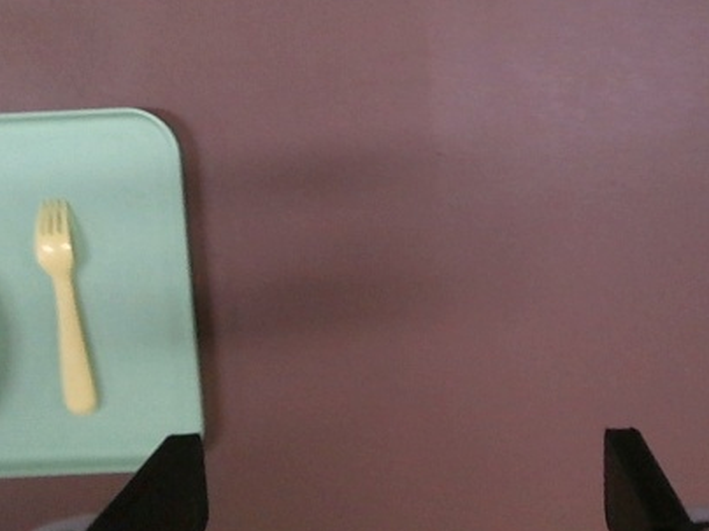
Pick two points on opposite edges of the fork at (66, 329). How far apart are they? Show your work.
Actual size ≈ 15.7 cm
Edge pixels: (48, 200), (78, 412)
Size in the image = √((78 − 48)² + (412 − 200)²) = 214 px
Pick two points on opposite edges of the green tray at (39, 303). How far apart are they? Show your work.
Actual size ≈ 26.8 cm
Edge pixels: (31, 114), (47, 473)
Size in the image = √((47 − 31)² + (473 − 114)²) = 359 px
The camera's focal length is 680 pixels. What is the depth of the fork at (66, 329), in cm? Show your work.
Depth = focal length × actual size ÷ size in the image = 680 × 15.7 ÷ 214 = 49.9 cm
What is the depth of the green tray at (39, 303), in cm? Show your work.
Depth = focal length × actual size ÷ size in the image = 680 × 26.8 ÷ 359 = 50.8 cm
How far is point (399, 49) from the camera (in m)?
0.474
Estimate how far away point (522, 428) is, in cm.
50.3
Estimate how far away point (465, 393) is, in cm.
50.1
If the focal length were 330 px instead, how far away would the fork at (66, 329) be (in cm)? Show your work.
Depth = focal length × actual size ÷ size in the image = 330 × 15.7 ÷ 214 = 24.2 cm
